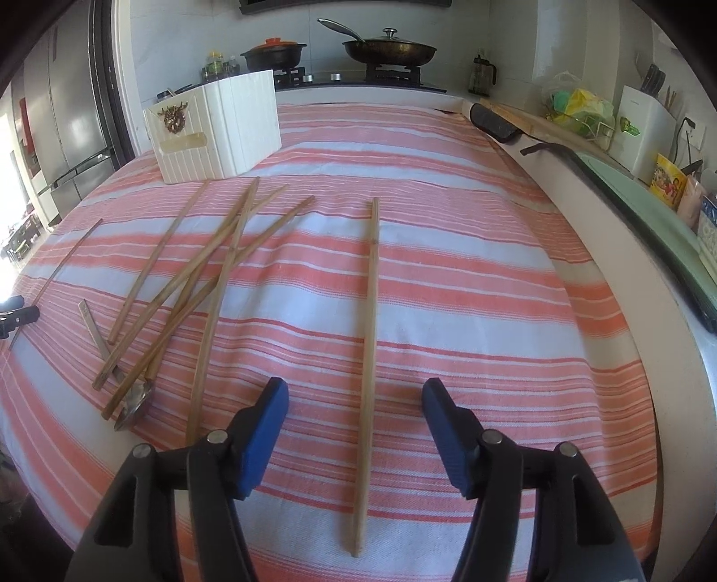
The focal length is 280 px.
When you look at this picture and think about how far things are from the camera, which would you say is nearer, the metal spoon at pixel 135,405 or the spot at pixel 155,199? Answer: the metal spoon at pixel 135,405
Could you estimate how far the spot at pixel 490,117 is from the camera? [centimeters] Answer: around 36.0 cm
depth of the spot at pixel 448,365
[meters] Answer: around 0.127 m
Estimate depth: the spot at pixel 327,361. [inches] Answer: around 5.1 in
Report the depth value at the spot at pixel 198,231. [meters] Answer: around 0.207 m
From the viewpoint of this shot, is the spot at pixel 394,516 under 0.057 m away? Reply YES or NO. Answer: NO
